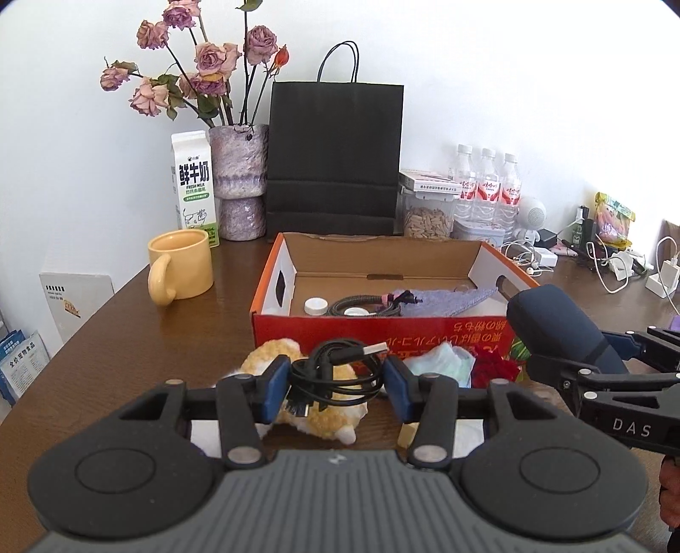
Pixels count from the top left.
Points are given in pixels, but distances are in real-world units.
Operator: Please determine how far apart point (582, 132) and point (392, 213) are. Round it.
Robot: Roughly 62 cm
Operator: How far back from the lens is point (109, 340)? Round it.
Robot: Roughly 31 cm
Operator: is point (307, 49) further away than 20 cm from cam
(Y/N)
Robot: Y
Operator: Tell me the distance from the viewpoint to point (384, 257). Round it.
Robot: Roughly 48 cm
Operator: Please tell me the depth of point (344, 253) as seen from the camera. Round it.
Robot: Roughly 48 cm
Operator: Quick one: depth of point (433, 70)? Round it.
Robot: Roughly 57 cm
